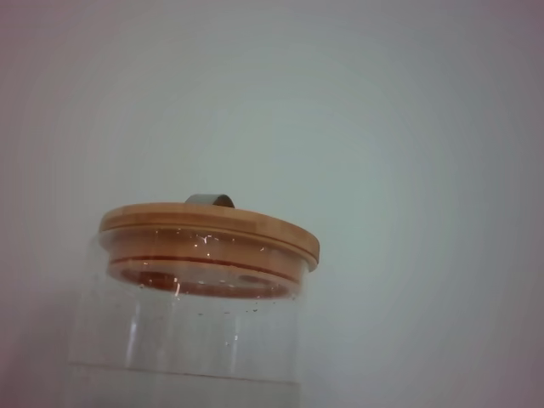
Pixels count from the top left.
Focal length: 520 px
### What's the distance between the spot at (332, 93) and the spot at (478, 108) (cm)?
19.0

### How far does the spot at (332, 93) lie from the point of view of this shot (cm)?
59.8

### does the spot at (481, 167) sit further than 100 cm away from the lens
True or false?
False

